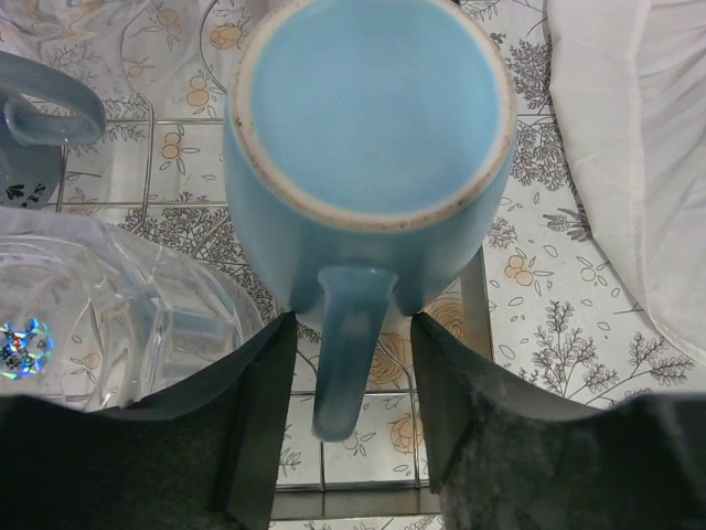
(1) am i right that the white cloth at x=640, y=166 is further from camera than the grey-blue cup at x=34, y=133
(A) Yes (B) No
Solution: (A)
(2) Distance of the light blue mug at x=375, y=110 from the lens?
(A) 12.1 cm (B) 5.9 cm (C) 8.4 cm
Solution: (C)
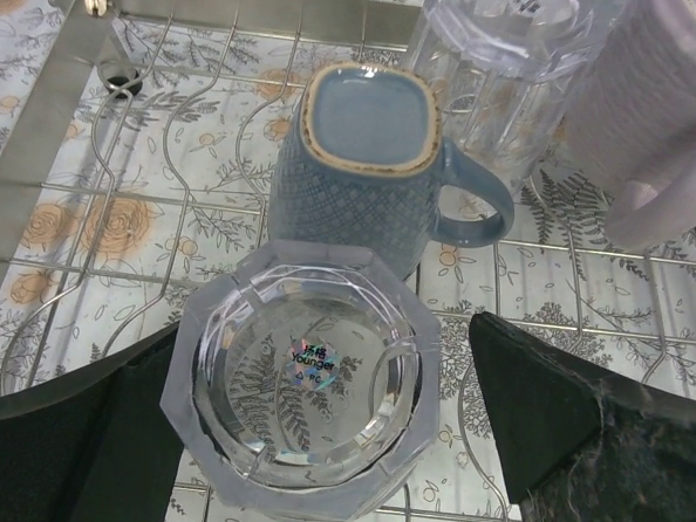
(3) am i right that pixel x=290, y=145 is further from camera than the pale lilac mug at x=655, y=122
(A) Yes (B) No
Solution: (B)
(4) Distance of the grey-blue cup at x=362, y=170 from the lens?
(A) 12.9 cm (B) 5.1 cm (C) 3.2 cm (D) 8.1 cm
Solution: (A)
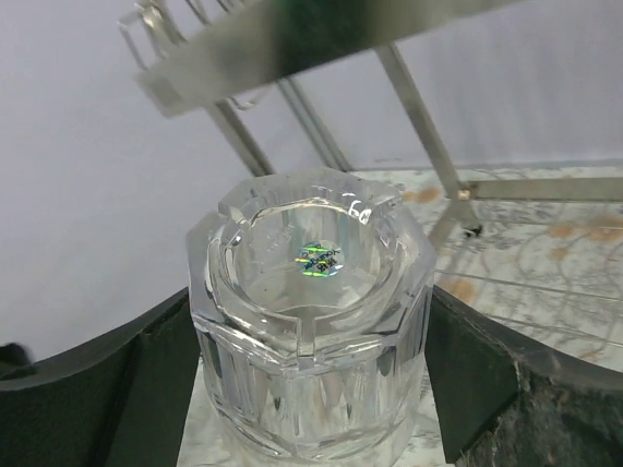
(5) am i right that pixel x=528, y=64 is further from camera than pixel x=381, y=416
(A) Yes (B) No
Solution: (A)
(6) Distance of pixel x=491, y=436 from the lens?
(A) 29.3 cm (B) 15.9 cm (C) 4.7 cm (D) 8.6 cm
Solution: (D)
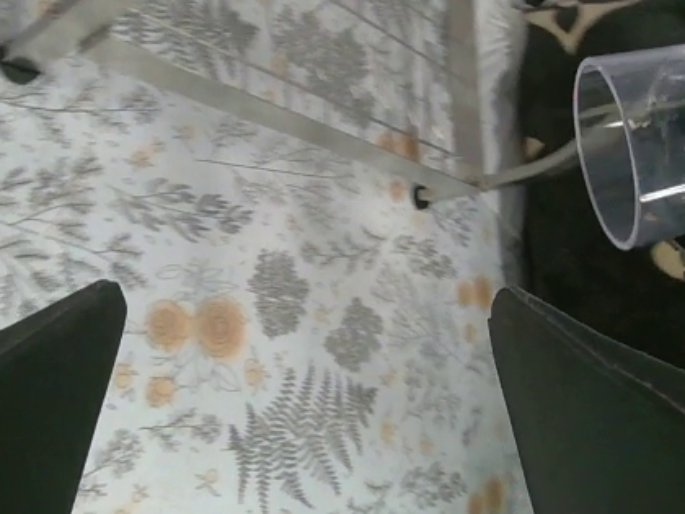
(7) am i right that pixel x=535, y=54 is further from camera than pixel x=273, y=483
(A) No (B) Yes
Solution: (B)
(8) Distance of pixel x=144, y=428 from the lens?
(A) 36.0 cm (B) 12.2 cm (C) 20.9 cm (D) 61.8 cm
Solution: (A)
